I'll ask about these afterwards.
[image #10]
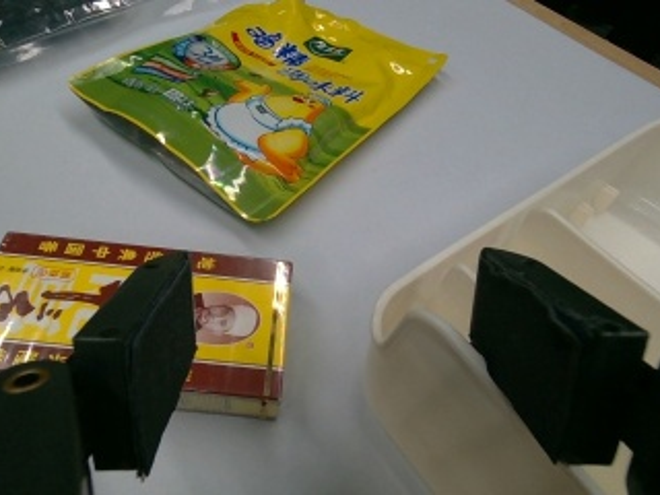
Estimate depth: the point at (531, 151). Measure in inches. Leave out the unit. 11.6
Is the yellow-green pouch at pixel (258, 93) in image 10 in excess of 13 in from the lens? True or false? False.
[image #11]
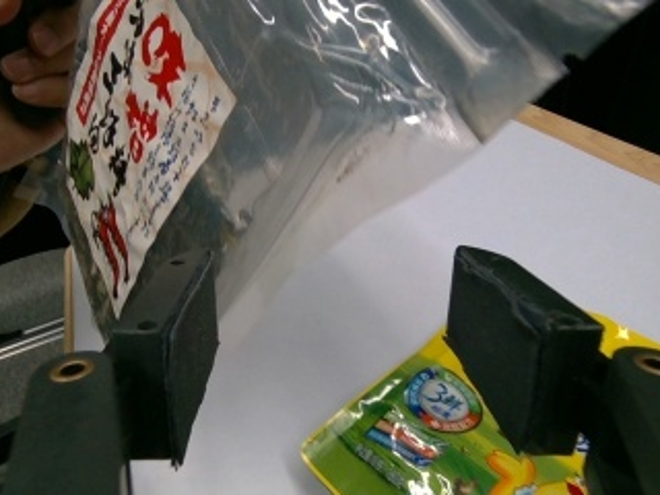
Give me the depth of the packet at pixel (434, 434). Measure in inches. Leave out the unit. 9.3
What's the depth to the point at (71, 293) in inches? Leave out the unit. 15.0
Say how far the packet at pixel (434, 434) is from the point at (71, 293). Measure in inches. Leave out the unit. 12.8
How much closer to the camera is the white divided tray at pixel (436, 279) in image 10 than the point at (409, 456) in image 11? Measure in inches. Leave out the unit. 2.2
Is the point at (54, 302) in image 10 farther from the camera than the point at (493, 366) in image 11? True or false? True.
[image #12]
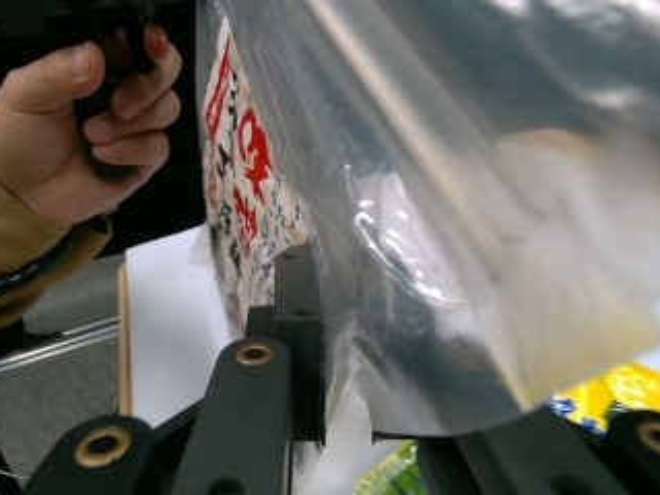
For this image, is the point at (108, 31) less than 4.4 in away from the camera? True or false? False.
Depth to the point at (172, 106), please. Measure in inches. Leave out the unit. 9.8
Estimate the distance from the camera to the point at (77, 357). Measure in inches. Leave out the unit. 47.6
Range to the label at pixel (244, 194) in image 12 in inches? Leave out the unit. 6.0
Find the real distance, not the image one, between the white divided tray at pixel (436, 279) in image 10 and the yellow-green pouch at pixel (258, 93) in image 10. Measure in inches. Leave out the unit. 6.1
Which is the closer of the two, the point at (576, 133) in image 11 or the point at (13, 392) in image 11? point at (576, 133) in image 11
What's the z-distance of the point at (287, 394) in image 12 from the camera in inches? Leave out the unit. 2.5
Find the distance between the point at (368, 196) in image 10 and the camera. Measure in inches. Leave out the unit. 9.8
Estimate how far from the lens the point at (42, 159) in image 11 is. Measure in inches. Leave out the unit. 10.3
